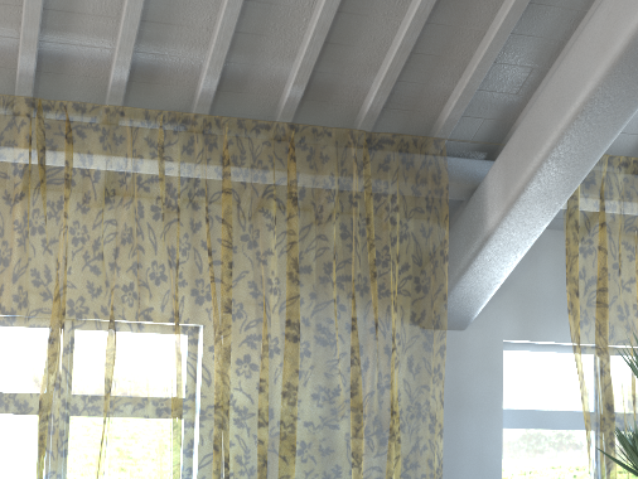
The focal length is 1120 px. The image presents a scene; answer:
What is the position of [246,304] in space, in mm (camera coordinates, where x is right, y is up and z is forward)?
(-724, -648, 11130)

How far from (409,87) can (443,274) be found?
5971mm

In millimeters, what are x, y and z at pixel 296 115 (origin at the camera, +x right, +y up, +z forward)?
(-113, 633, 5702)

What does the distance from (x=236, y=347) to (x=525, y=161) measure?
19.8 ft

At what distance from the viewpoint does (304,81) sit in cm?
539

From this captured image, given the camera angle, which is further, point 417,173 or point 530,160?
point 417,173

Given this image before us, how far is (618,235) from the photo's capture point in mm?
12166

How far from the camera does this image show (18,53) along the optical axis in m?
5.11

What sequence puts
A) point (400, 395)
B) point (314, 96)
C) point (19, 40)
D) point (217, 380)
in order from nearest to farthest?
point (19, 40), point (314, 96), point (400, 395), point (217, 380)

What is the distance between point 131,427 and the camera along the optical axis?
34.9ft

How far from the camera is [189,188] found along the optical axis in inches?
449

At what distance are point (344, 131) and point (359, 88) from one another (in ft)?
19.4

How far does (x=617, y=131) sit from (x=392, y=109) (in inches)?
45.7

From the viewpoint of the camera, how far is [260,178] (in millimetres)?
11124

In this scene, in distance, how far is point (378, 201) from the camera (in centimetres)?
1164

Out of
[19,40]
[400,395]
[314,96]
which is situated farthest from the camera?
[400,395]

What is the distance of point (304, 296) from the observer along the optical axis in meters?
11.3

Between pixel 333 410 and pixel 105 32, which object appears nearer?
pixel 105 32

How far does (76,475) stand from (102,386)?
0.88m

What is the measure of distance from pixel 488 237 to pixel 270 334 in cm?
490

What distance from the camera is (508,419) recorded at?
6.77 meters

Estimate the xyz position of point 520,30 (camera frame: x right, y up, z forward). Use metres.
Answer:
(0.96, 0.99, 5.36)

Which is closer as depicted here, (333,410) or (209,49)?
(209,49)
